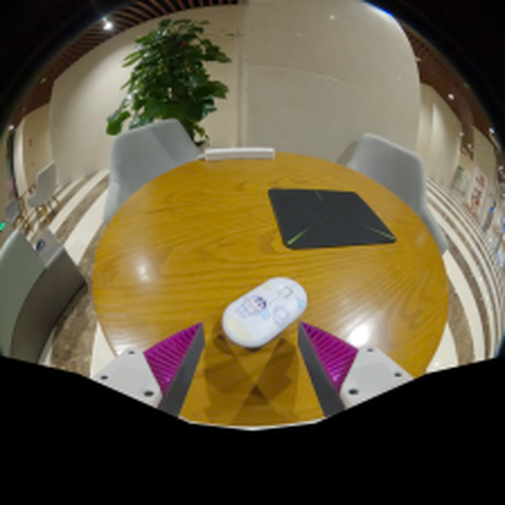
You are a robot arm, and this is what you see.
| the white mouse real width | 5.3 centimeters. |
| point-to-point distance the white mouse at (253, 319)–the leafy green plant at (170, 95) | 180.8 centimeters. |
